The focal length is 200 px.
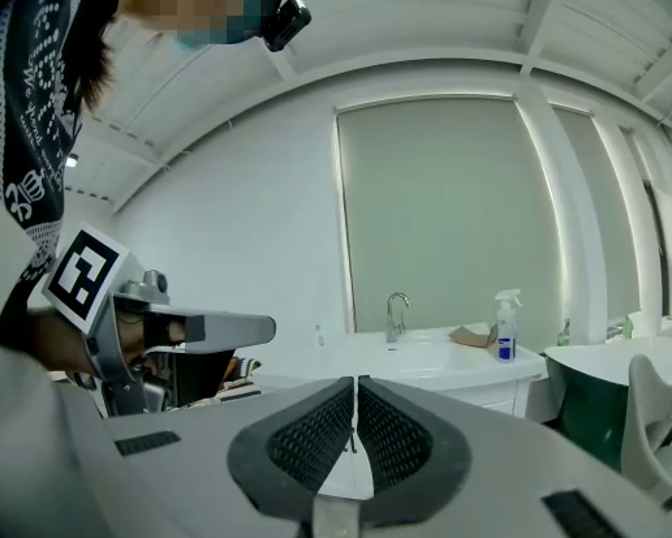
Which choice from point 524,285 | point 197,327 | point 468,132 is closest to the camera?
point 197,327

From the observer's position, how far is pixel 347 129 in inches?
54.61

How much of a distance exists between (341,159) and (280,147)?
0.483 metres

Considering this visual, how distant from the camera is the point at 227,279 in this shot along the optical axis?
4.585 ft

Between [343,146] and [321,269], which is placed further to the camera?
[343,146]

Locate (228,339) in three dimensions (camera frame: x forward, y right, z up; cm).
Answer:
(14.8, -9.1, -5.7)

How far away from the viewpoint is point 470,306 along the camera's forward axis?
3.340 ft

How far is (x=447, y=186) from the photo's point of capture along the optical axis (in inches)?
44.06

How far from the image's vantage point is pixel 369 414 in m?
0.086

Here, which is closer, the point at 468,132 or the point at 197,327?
the point at 197,327

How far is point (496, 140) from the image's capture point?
3.332 ft

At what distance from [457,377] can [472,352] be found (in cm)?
27.7

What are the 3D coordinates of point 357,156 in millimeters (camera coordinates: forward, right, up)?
(1337, 145, 836)

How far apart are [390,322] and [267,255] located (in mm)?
892

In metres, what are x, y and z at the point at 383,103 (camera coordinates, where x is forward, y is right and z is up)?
(1.306, 0.354, 1.368)

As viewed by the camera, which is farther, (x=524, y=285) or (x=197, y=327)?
(x=524, y=285)

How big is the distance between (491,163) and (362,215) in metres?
1.009

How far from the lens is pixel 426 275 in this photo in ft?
3.675

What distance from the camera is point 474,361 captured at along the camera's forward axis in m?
0.550

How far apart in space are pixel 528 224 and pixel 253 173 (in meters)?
2.027

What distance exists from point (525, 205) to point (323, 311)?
5.009 ft

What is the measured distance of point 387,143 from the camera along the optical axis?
4.178 ft

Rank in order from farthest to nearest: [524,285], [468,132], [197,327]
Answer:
[468,132] > [524,285] > [197,327]
